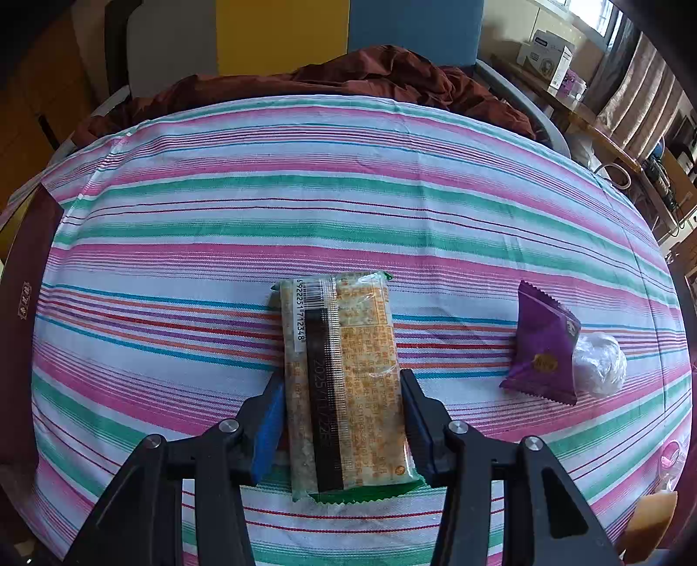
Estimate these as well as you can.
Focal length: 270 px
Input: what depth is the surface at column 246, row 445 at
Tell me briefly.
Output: Somewhere near 7.1 centimetres.
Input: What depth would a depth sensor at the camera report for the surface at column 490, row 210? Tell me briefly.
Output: Depth: 17.6 centimetres.
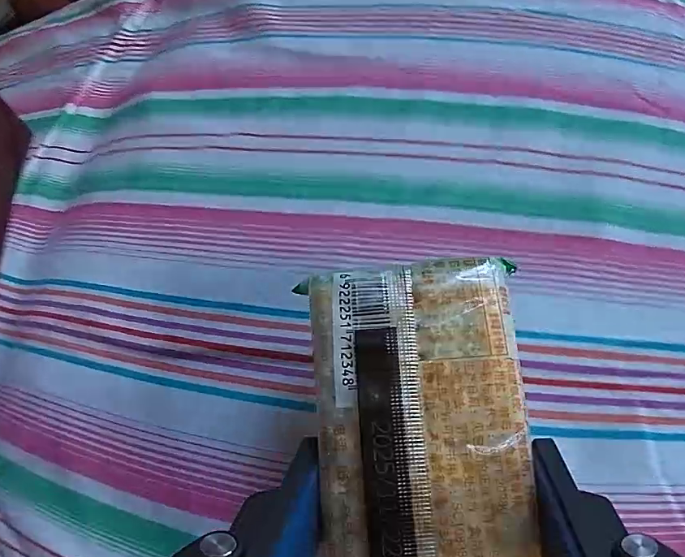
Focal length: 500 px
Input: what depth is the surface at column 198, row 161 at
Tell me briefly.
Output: Somewhere near 20.8 centimetres.
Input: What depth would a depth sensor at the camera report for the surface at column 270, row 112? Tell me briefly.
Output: Depth: 21.5 centimetres.
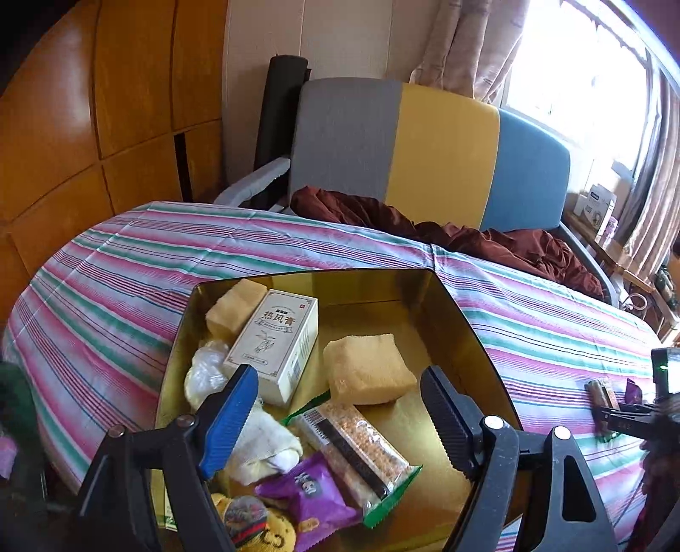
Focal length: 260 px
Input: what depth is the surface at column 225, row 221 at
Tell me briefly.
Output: Somewhere near 46.3 centimetres.
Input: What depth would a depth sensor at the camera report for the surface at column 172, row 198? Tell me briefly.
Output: Depth: 88.3 centimetres.
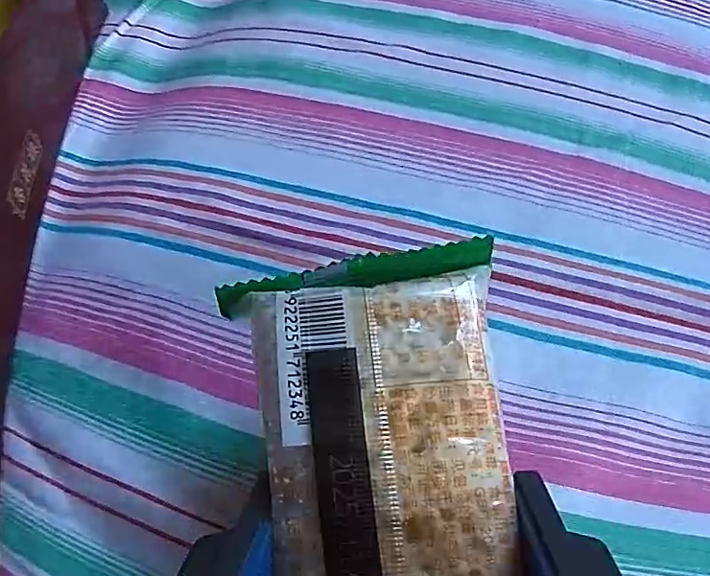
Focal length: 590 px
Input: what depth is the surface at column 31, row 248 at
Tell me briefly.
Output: Somewhere near 17.9 centimetres.
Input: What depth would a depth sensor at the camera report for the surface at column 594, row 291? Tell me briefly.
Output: Depth: 16.0 centimetres.
